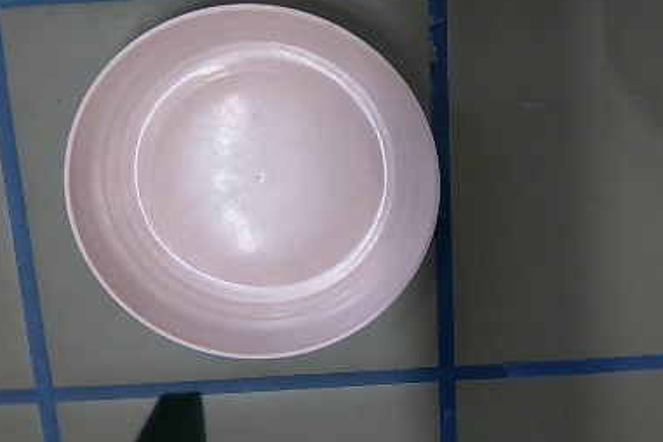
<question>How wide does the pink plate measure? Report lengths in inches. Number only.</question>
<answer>8.2</answer>
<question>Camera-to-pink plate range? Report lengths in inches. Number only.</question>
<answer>18.4</answer>
